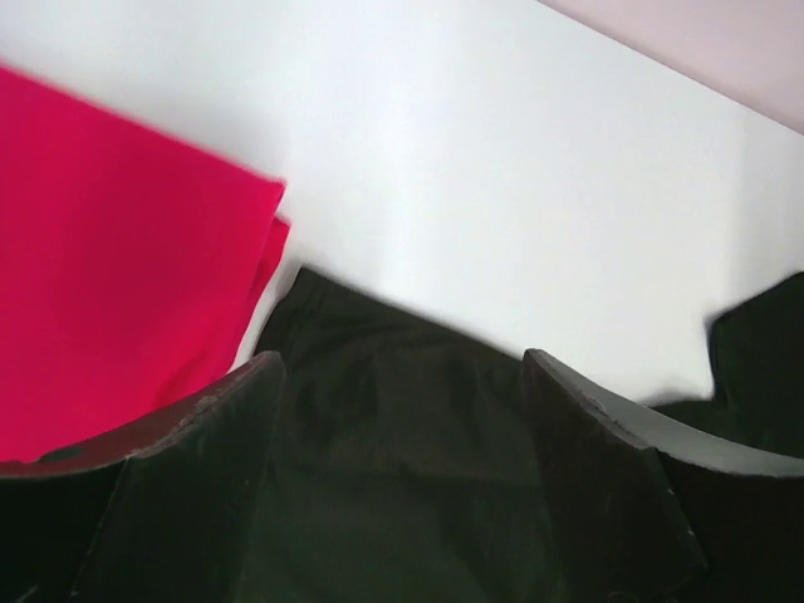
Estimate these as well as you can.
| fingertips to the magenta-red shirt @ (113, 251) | 163 mm |
